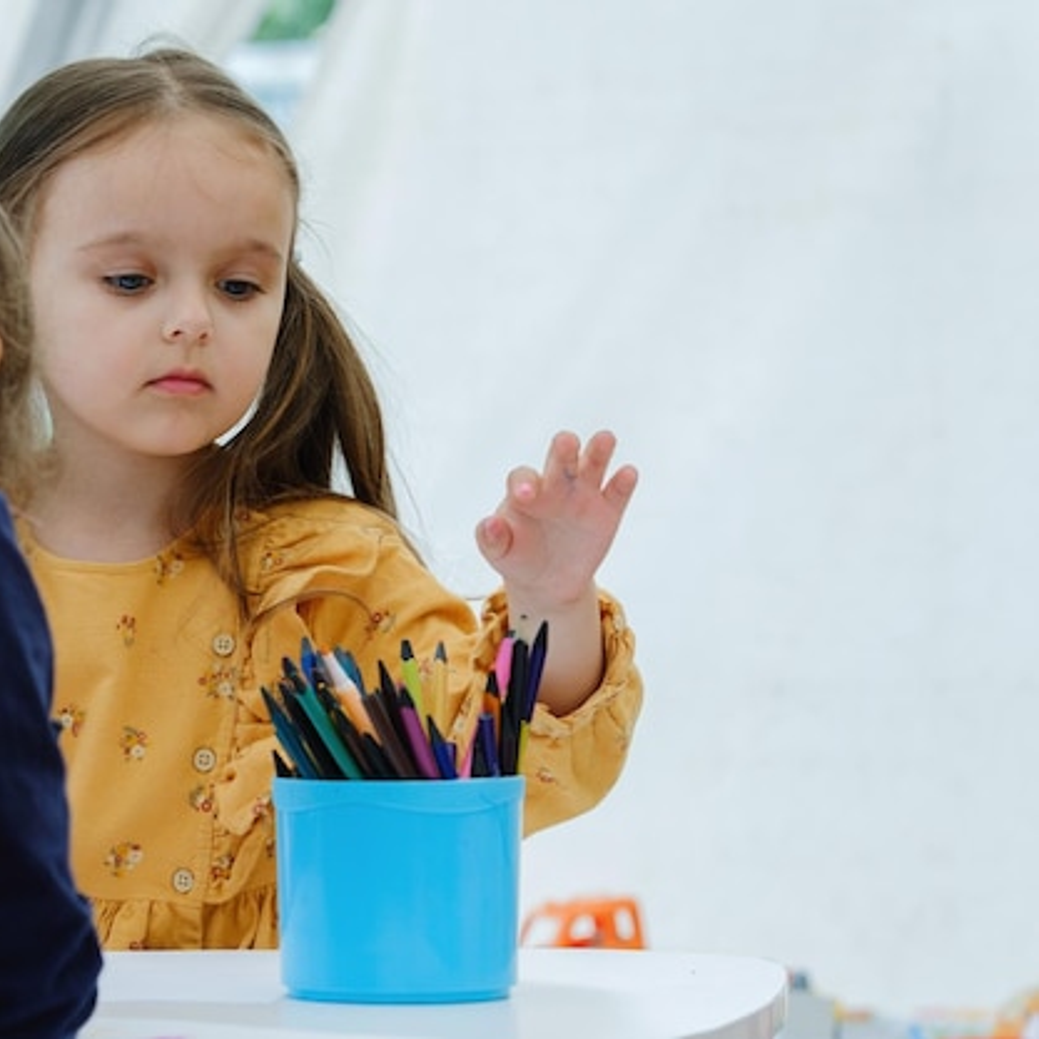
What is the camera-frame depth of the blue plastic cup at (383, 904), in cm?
232.9
